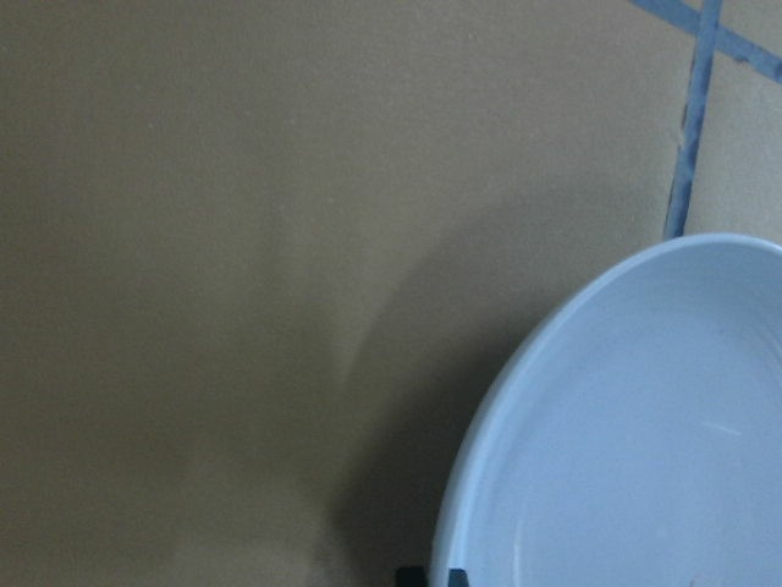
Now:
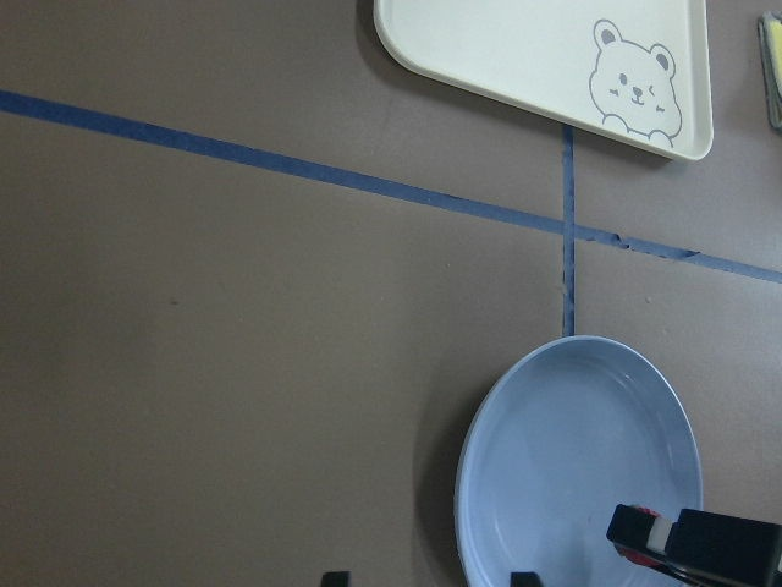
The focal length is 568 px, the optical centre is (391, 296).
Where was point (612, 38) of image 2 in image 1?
out of view
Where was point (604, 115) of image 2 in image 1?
out of view
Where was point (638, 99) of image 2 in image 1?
out of view
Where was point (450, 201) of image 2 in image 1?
out of view
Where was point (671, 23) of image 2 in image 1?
out of view
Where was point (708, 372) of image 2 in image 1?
out of view
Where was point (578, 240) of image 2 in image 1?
[720, 55]
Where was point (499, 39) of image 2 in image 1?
out of view
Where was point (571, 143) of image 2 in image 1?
out of view
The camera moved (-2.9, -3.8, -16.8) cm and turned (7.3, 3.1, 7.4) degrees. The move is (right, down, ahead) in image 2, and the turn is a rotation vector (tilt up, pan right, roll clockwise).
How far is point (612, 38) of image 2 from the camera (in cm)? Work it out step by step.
Same point in image 1: out of view, so can't triangulate
Depth by eye ~ 44.4 cm
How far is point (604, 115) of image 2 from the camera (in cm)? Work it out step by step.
Same point in image 1: out of view, so can't triangulate
Depth by eye ~ 42.7 cm
